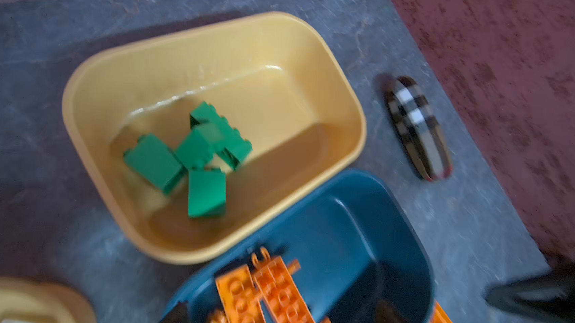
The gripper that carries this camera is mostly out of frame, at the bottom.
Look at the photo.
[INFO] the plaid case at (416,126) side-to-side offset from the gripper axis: right 19.4cm
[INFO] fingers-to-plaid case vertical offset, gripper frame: up 1.0cm
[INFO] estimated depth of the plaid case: 32.6cm
